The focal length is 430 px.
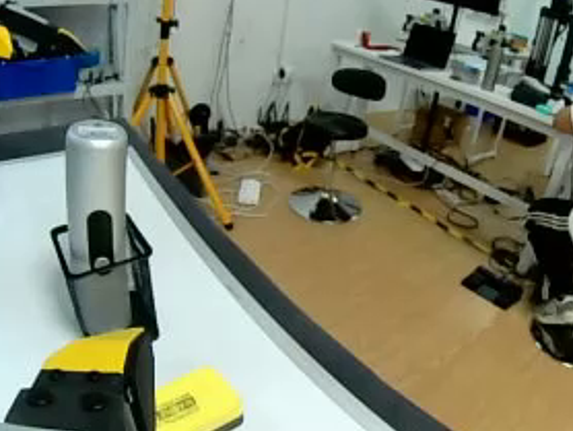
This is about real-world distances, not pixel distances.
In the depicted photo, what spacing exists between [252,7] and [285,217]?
4.900 feet

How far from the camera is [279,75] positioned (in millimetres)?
3072

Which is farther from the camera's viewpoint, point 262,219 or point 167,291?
point 262,219

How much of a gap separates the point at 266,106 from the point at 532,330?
7.764 ft

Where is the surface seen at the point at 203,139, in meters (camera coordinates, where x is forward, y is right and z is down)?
(2.370, -0.473, -0.405)

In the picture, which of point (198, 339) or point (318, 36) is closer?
point (198, 339)

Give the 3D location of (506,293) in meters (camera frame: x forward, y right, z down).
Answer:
(1.687, 0.920, 0.365)

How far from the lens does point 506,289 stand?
5.629 feet

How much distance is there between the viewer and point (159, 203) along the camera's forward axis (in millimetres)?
603

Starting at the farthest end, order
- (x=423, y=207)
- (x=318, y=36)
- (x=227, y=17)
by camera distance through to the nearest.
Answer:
(x=318, y=36) > (x=227, y=17) > (x=423, y=207)

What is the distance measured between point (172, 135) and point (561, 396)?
6.982ft

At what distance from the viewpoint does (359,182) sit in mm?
2599

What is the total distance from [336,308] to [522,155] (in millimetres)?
2723

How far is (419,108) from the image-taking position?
3367 millimetres

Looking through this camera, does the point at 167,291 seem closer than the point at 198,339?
No

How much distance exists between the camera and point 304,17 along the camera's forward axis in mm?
2948

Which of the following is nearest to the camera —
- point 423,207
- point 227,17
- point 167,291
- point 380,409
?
point 380,409

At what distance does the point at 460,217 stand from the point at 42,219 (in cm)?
218.6

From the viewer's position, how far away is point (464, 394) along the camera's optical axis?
1.253m

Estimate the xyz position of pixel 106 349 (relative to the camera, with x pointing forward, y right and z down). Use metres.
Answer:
(0.092, -0.043, 0.031)

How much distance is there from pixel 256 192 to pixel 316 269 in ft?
1.973

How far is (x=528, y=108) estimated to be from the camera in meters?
1.594

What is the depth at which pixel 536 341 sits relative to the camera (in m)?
1.444
